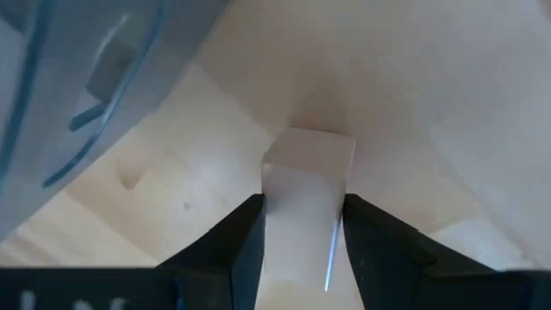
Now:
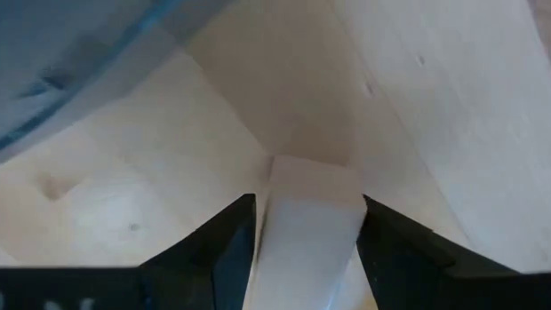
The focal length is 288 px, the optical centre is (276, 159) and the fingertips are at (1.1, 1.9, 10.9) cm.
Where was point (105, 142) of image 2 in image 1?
[155, 141]
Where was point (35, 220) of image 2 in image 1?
[121, 204]
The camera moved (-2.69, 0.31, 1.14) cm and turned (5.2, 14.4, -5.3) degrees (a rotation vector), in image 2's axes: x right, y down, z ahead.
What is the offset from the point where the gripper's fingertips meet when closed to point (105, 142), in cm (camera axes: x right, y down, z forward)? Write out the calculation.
Match in image 1: (155, 141)
Lens distortion: small
Corrected for the turn = (155, 141) rotated by (-5.2, -14.4, 5.3) degrees = (60, 150)
Disparity in x = 60 - 105 = -45 px
Pixels from centre = 60 - 276 = -216 px
Depth = (focal length × move right - pixels from centre × move ahead) / disparity = (288 × (-2.69) - (-216) × 1.14) / (-45) = (-774.72 - (-246.24)) / (-45) = -528.48 / (-45) = 11.7 cm
Right of the camera = (x - centre x) × depth / focal length = (105 - 276) × 11.7 / 288 = -6.9 cm
Down from the camera = (y - centre y) × depth / focal length = (142 - 159) × 11.7 / 288 = -0.7 cm
From the fingertips = (right, down, depth) - fingertips = (-6.9, -0.7, 11.7) - (1.1, 1.9, 10.9) = (-8.0, -2.6, 0.8) cm
Between the fingers? no
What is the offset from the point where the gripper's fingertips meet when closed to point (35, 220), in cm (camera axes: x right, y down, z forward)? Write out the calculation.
Match in image 1: (121, 204)
Lens distortion: small
Corrected for the turn = (121, 204) rotated by (-5.2, -14.4, 5.3) degrees = (0, 222)
Disparity in x = 0 - 35 = -35 px
Pixels from centre = 0 - 276 = -276 px
Depth = (focal length × move right - pixels from centre × move ahead) / disparity = (288 × (-2.69) - (-276) × 1.14) / (-35) = (-774.72 - (-314.64)) / (-35) = -460.08 / (-35) = 13.1 cm
Right of the camera = (x - centre x) × depth / focal length = (35 - 276) × 13.1 / 288 = -11.0 cm
Down from the camera = (y - centre y) × depth / focal length = (220 - 159) × 13.1 / 288 = 2.8 cm
From the fingertips = (right, down, depth) - fingertips = (-11.0, 2.8, 13.1) - (1.1, 1.9, 10.9) = (-12.1, 0.9, 2.2) cm
Between the fingers? no
